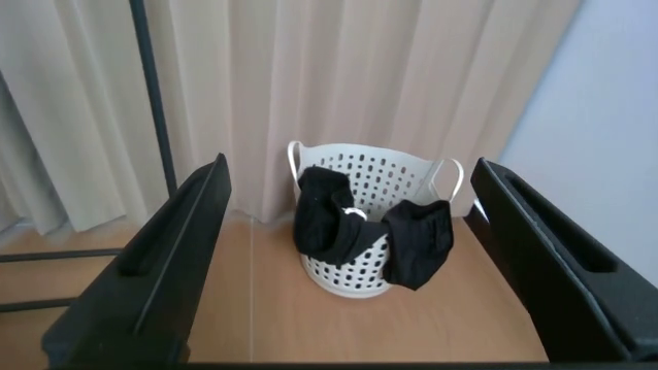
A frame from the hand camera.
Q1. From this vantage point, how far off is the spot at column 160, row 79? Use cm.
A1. ~82.5 cm

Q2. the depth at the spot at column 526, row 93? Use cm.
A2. ~98.7 cm

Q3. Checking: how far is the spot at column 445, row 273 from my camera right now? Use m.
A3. ~1.105 m

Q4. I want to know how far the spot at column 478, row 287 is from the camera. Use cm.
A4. ~108.1 cm

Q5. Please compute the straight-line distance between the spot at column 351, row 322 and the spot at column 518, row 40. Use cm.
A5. ~88.4 cm

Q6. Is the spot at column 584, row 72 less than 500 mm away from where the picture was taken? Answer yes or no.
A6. no

